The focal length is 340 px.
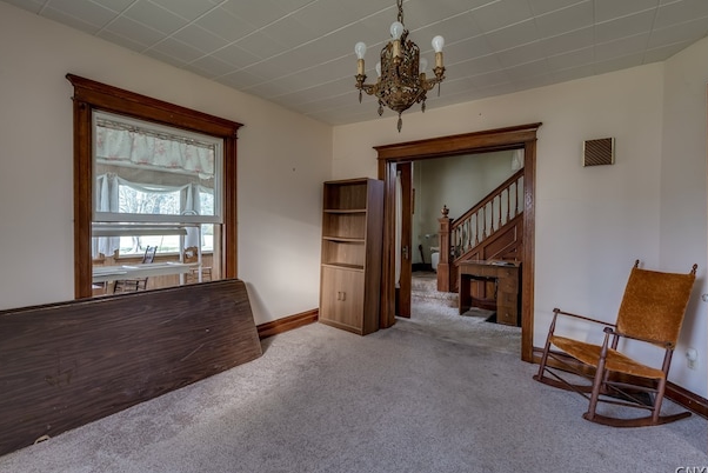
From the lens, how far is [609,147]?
2850mm

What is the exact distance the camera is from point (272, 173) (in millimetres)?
3750

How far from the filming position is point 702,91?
2.35 meters

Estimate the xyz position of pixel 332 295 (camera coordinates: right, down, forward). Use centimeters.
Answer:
(-28, 74, 423)

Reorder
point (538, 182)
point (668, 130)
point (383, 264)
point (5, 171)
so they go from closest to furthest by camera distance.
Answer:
point (5, 171)
point (668, 130)
point (538, 182)
point (383, 264)

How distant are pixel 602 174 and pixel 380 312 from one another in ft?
8.62

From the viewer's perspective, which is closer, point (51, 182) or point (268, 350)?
point (51, 182)

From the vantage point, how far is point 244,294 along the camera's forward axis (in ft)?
10.6

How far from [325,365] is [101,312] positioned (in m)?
1.77

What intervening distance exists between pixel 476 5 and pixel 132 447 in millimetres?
3239

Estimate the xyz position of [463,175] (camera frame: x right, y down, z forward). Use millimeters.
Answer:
(2323, -1289, 7239)

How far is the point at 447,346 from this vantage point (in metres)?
3.57

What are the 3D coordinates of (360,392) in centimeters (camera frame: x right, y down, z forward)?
(4, 117, 256)

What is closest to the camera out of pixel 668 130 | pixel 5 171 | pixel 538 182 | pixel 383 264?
pixel 5 171

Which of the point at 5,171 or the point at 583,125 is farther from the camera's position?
the point at 583,125

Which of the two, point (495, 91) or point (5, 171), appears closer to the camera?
point (5, 171)

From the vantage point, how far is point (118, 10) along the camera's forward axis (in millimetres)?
2085

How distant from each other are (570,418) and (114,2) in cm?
390

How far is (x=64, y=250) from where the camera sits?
230 cm

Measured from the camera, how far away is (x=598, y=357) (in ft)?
7.88

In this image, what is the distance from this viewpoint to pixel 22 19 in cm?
208

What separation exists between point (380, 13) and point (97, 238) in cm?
270

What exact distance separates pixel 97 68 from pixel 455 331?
4.27 m
